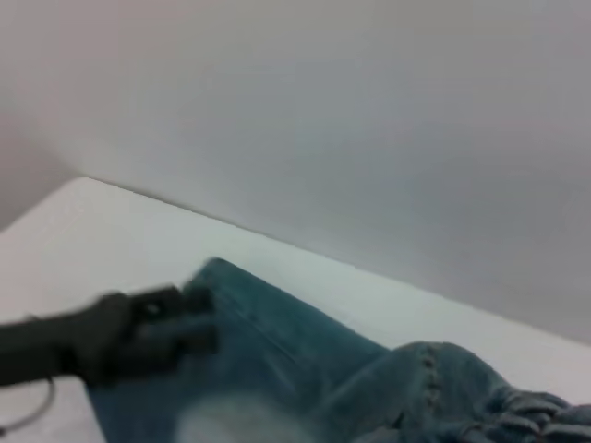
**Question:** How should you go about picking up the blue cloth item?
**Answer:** Pinch a raised fold of the cloth between your fingers and lift it slowly so that it doesn't slip or snag.

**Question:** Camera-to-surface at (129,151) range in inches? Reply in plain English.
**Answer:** 26.6 inches.

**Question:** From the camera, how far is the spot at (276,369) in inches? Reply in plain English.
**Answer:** 18.0 inches from the camera.

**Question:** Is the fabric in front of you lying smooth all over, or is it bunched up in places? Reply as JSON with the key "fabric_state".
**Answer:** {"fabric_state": "bunched up in places"}

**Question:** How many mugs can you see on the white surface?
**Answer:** There are no mugs in view.

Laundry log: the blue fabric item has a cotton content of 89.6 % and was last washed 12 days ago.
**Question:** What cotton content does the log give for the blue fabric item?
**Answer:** The log gives its cotton content as 89.6 %.

